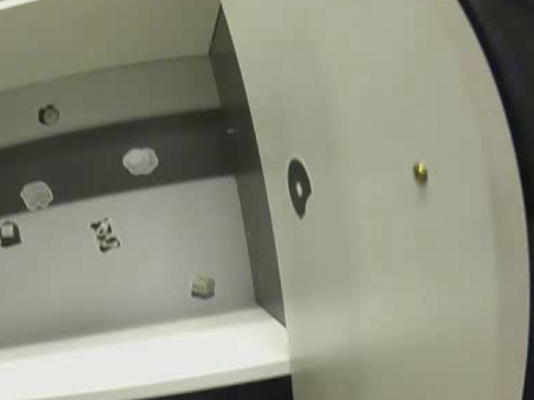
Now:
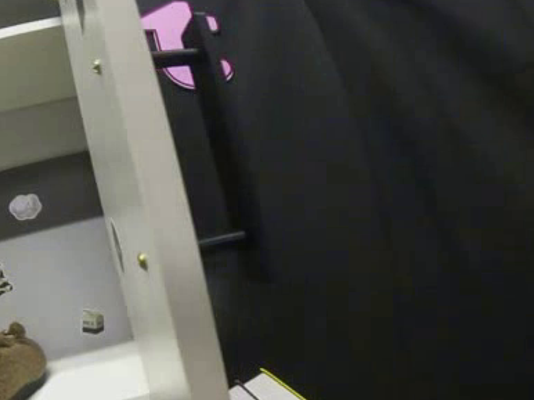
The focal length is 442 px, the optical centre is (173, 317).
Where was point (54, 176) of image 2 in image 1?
[173, 133]
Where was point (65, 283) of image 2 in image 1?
[177, 243]
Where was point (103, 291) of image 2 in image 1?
[216, 255]
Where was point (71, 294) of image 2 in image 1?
[181, 255]
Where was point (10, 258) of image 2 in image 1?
[119, 213]
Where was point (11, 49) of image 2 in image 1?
out of view
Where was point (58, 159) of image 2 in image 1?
[180, 116]
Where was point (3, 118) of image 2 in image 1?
[121, 71]
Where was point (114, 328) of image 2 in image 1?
[226, 294]
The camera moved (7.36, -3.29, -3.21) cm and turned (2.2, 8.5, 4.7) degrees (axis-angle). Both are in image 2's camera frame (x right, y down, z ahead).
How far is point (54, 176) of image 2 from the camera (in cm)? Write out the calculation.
Match in image 1: (173, 133)
Lens distortion: too large to triangulate
Depth by eye ~ 65.7 cm
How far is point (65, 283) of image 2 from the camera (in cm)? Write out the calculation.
Match in image 1: (177, 243)
Lens distortion: too large to triangulate
Depth by eye ~ 69.2 cm
